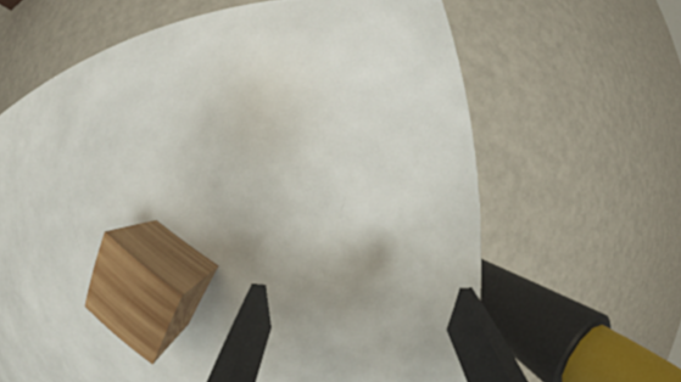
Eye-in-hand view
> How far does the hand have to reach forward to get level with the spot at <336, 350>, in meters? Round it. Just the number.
0.04
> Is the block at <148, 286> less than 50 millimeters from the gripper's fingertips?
nope
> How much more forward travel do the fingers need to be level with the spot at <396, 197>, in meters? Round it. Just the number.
0.07
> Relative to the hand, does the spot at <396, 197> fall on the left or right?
right
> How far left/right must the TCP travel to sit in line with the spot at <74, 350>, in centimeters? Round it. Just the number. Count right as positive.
-25
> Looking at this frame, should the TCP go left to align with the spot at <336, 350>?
yep
